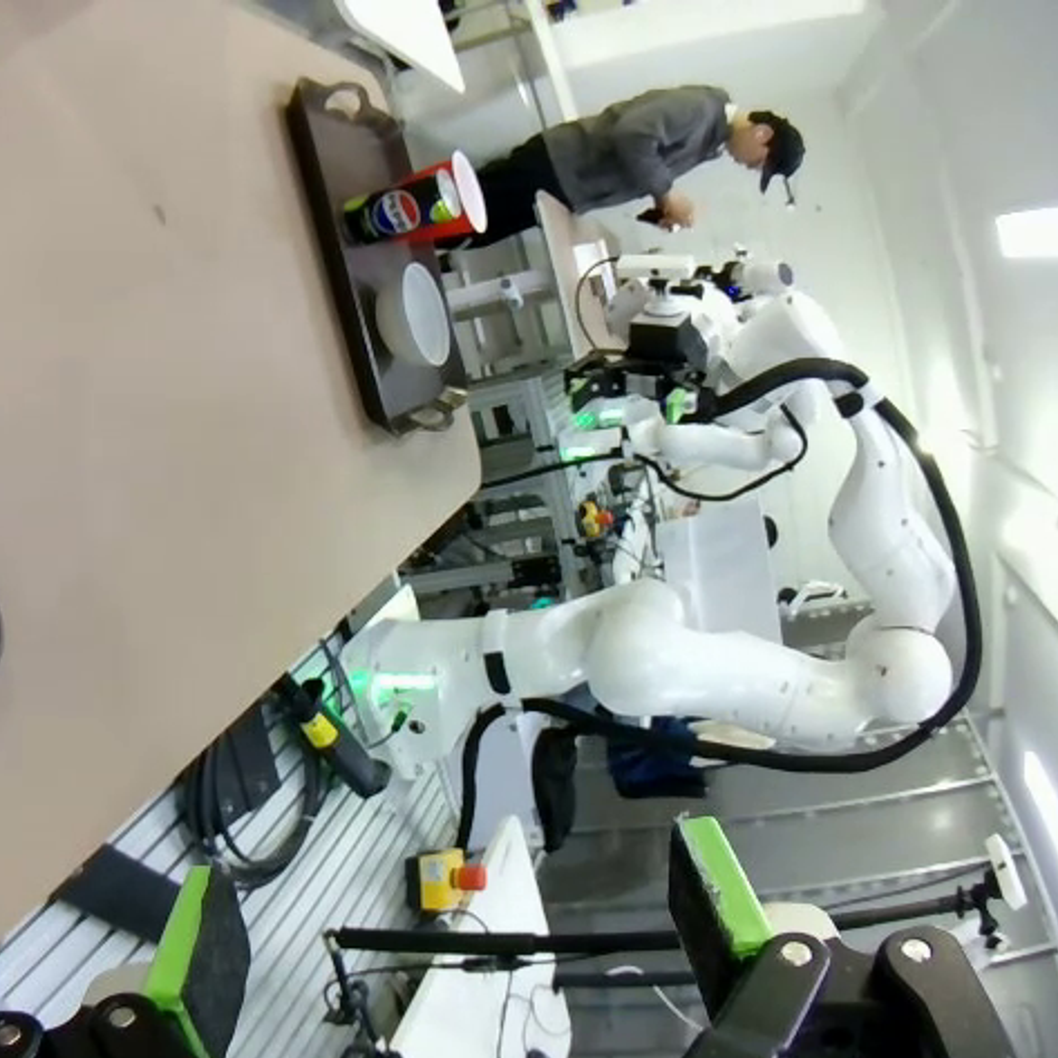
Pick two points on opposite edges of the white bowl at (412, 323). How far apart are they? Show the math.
Real span ≈ 10.5 cm
Opposite edges: (400, 277), (425, 366)
Apparent span = √((425 - 400)² + (366 - 277)²) = 92 px
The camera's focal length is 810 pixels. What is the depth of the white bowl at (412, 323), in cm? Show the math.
Distance from the camera = focal length × real span / apparent span = 810 × 10.5 / 92 = 92.4 cm
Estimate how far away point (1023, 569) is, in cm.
309.2
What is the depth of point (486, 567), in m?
2.69
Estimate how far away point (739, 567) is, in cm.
229.0
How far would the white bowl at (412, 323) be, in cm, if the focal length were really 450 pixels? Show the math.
Distance from the camera = focal length × real span / apparent span = 450 × 10.5 / 92 = 51.4 cm
